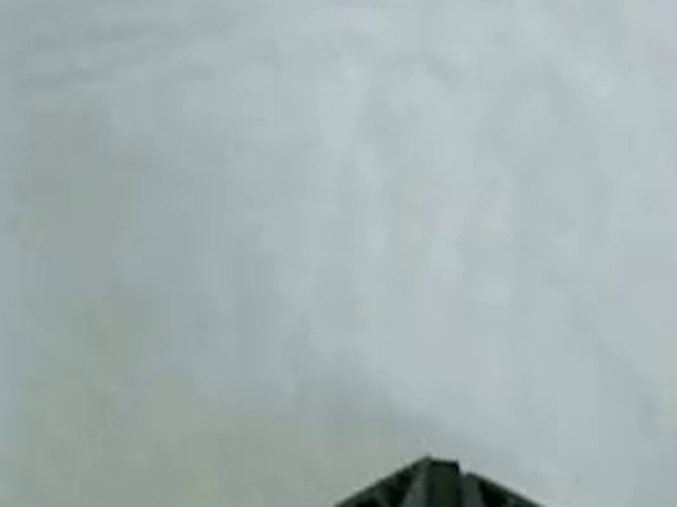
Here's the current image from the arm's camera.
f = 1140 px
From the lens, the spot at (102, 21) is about nineteen centimetres away.
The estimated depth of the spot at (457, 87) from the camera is sixteen centimetres.
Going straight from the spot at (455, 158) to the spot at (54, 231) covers six centimetres.
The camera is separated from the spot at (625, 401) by fourteen centimetres.
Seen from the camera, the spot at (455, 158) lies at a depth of sixteen centimetres.
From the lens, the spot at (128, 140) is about eighteen centimetres away.
